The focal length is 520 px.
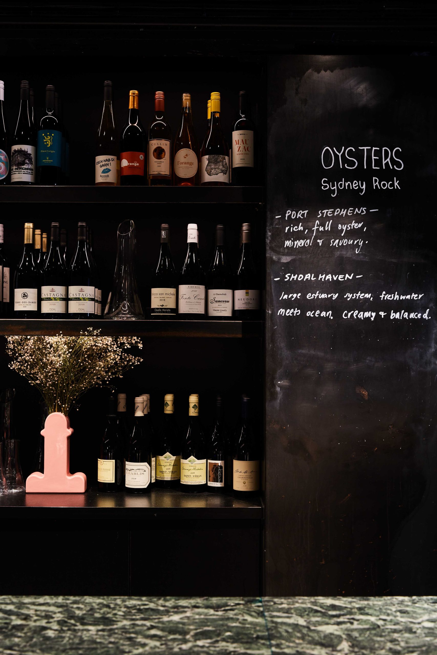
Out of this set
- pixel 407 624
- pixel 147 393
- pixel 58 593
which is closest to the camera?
pixel 407 624

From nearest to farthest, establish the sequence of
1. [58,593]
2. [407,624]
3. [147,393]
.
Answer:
[407,624], [58,593], [147,393]

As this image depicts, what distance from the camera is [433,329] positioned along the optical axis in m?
1.67

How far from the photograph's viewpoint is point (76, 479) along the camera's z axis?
5.69ft

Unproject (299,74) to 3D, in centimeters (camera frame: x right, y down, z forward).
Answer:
(26, -81, 168)

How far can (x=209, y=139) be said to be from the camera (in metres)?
1.93

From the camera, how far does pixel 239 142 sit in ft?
5.87

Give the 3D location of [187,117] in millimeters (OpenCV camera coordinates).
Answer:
(-115, -787, 1950)

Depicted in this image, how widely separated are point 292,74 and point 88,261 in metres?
0.95

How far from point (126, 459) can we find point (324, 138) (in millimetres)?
1279

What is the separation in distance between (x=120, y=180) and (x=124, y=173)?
0.15 ft

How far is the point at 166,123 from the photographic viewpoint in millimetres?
1934

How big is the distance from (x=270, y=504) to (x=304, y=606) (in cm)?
101

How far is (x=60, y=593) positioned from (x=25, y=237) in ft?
3.83

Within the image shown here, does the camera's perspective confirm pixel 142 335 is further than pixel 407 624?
Yes

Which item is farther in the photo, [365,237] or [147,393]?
[147,393]

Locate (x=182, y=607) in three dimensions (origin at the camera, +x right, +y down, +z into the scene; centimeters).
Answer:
(-4, 33, 62)

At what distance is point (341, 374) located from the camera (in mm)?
1645

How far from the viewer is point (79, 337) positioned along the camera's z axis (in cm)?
183

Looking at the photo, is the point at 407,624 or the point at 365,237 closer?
the point at 407,624

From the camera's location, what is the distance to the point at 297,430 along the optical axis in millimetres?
1632

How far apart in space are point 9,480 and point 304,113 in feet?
5.13

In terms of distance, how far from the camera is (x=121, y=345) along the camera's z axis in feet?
6.48
